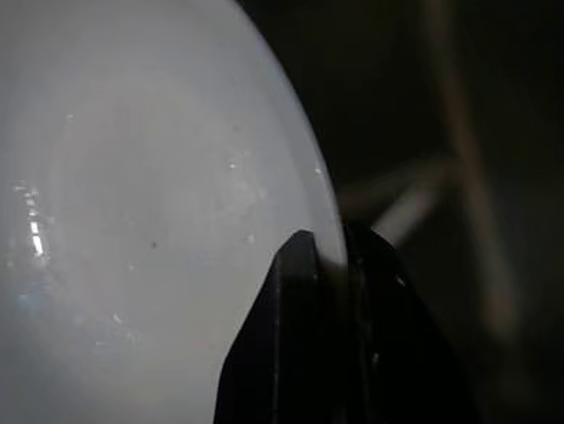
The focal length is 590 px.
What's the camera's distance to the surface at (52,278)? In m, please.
It's about 0.165 meters away.
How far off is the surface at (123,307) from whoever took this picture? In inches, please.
Roughly 6.2 inches.
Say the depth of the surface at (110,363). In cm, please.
About 15.9 centimeters from the camera.
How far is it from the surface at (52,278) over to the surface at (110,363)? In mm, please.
~30 millimeters
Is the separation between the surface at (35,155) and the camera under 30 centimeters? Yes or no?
Yes.
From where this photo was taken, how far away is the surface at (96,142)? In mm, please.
Roughly 147 millimeters.
